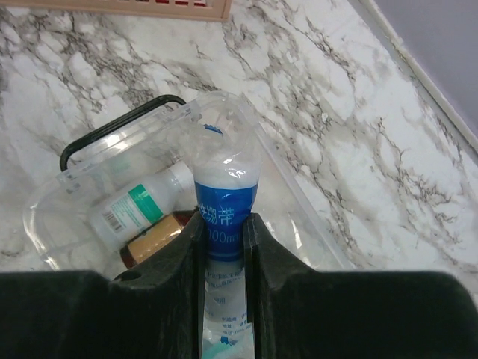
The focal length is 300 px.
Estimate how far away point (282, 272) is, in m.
0.075
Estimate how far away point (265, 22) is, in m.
0.365
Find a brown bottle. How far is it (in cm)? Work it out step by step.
Pixel: (165, 231)
Edges: (123, 261), (192, 211)
Size in pixels = sqrt((192 - 123)^2 + (261 - 211)^2) = 85 px
Real size ≈ 7.6 cm
Depth = focal length * real size / size in pixels = 300 * 7.6 / 85 = 26.8 cm
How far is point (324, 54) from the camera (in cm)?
37.9
